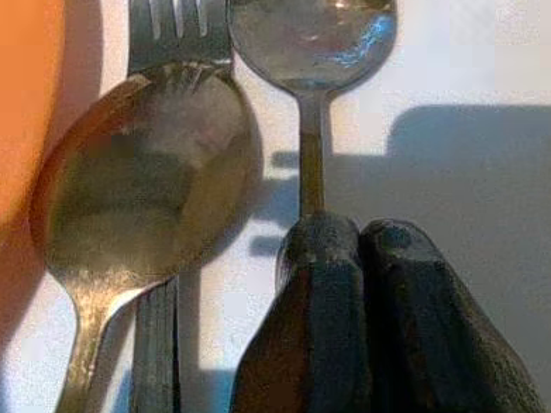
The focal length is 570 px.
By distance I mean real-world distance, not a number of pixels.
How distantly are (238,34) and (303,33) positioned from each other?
0.01 metres

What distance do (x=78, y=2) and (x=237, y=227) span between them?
7.2 cm

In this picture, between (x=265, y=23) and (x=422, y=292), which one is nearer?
(x=422, y=292)

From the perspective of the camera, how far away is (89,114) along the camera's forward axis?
0.12 metres

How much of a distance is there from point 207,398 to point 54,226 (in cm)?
4.2

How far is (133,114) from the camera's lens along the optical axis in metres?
0.12

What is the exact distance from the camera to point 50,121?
11.9cm

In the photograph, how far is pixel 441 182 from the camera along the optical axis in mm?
108

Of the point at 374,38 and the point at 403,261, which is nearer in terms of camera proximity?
the point at 403,261

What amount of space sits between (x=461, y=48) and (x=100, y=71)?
0.08m

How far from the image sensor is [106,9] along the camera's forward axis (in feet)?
0.45

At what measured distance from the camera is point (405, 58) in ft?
0.41

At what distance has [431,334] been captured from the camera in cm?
6.6

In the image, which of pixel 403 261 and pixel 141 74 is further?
pixel 141 74

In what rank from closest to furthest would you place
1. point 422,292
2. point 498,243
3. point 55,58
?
point 422,292
point 498,243
point 55,58

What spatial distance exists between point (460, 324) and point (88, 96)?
9.2cm

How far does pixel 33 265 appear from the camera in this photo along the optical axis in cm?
10.8

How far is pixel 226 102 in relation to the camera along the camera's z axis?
12.1 centimetres

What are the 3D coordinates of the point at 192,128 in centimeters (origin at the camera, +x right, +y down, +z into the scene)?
(-1.7, -1.6, 11.7)

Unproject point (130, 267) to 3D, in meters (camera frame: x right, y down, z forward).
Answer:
(-0.025, 0.011, 0.103)

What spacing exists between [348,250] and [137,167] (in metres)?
0.04

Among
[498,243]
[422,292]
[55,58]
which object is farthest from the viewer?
[55,58]

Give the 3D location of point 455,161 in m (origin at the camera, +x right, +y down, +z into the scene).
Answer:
(0.036, -0.009, 0.110)
